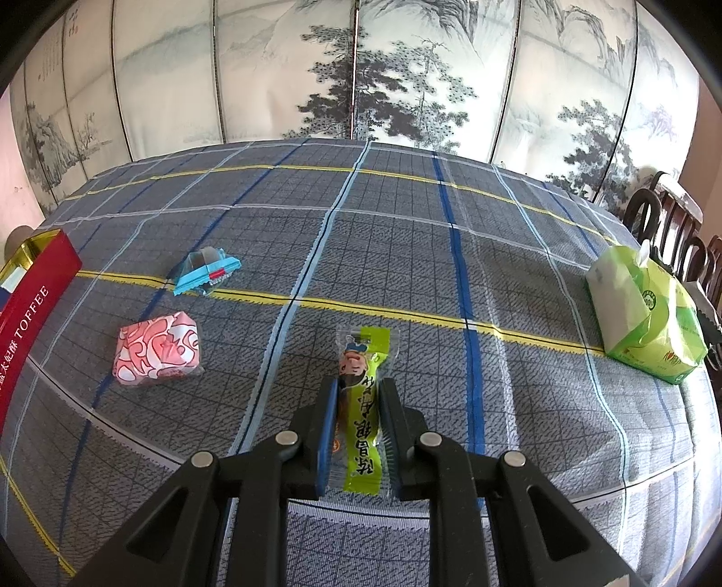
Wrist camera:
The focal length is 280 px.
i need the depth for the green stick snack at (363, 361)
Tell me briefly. Roughly 12.1 centimeters from the viewpoint.
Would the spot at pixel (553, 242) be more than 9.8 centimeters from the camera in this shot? Yes.
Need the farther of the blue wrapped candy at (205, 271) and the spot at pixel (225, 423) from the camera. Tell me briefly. The blue wrapped candy at (205, 271), I'd say.
